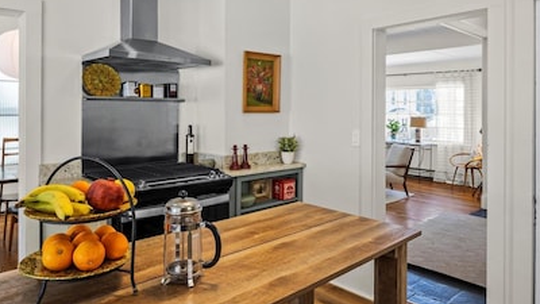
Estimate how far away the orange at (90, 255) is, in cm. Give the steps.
Opposite edges: (72, 255), (105, 255)
Real size: about 8.5 cm
Size in the image = 105 - 72 = 33 px
Focal length: about 420 px
Distance = focal length * real size / size in the image = 420 * 8.5 / 33 = 108.2 cm
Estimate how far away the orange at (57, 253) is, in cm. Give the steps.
Opposite edges: (59, 238), (59, 272)
Real size: about 8.5 cm
Size in the image = 272 - 238 = 34 px
Distance = focal length * real size / size in the image = 420 * 8.5 / 34 = 105.0 cm
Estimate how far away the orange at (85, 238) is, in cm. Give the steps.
Opposite edges: (71, 241), (97, 235)
Real size: about 7.0 cm
Size in the image = sqrt((97 - 71)^2 + (241 - 235)^2) = 27 px
Distance = focal length * real size / size in the image = 420 * 7.0 / 27 = 108.9 cm
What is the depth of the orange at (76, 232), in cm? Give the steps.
Opposite edges: (68, 238), (90, 227)
Real size: about 6.8 cm
Size in the image = sqrt((90 - 68)^2 + (238 - 227)^2) = 25 px
Distance = focal length * real size / size in the image = 420 * 6.8 / 25 = 114.2 cm
